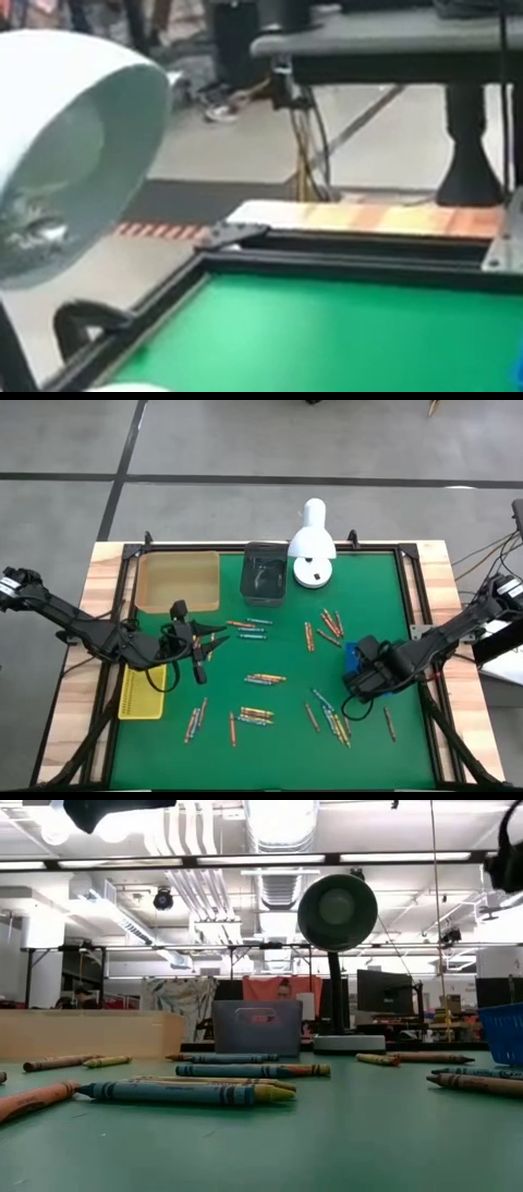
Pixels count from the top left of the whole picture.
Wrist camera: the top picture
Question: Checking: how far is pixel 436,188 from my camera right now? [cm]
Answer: about 301.4 cm

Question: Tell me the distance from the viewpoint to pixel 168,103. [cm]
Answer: about 42.1 cm

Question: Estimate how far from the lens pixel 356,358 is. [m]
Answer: about 0.607 m

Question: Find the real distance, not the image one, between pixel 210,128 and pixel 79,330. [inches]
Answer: about 142.1 in

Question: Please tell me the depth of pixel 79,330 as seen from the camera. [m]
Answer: about 0.707 m

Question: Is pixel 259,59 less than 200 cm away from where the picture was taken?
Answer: yes

